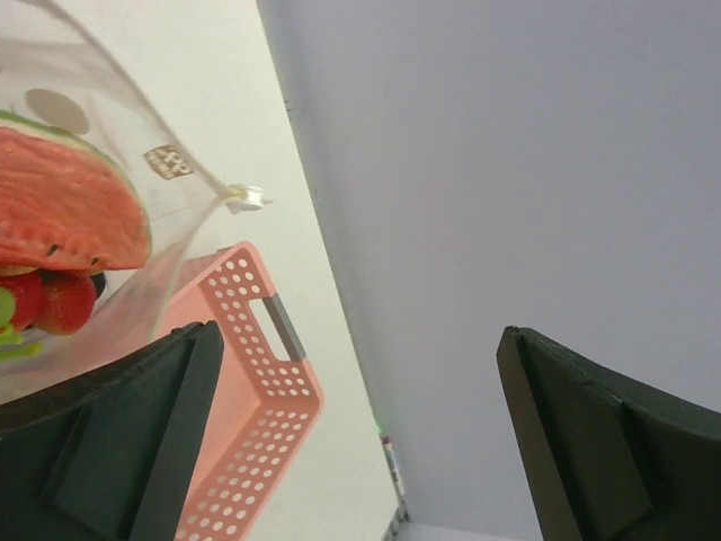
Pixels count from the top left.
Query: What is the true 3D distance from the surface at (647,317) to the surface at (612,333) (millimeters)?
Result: 46 millimeters
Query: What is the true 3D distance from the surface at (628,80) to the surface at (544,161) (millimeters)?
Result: 119 millimeters
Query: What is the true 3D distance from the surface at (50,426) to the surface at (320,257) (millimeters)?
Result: 640 millimeters
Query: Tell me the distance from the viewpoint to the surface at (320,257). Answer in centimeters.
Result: 70.8 centimeters
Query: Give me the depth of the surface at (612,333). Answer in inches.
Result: 24.2 inches
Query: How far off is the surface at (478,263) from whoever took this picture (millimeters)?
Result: 667 millimeters
